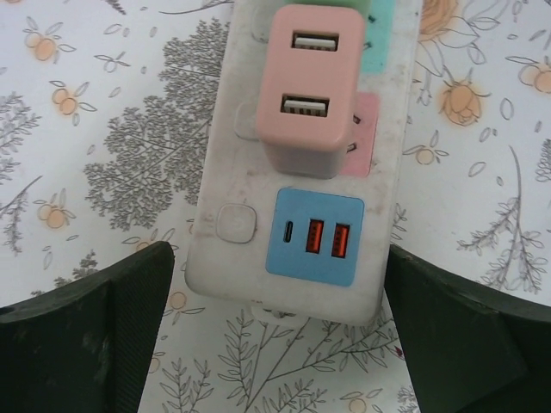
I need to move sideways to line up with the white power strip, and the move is 15 mm to the left.
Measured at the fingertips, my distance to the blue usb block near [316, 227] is 35 mm.
